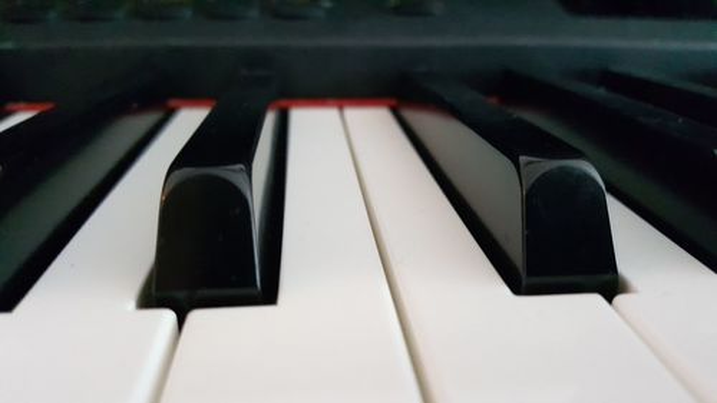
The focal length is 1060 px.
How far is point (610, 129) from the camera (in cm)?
19.5
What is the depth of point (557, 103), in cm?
21.7
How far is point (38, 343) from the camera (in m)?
0.140
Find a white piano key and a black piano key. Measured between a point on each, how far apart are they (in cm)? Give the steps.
White piano key: at (115, 234), depth ≈ 16.9 cm
Black piano key: at (222, 210), depth ≈ 15.2 cm
Difference across the image ≈ 2.0 cm
Depth difference = 16.9 - 15.2 = 1.7 cm
Distance = √(difference across the image² + depth difference²) = √(2.0² + 1.7²) = 2.6 cm
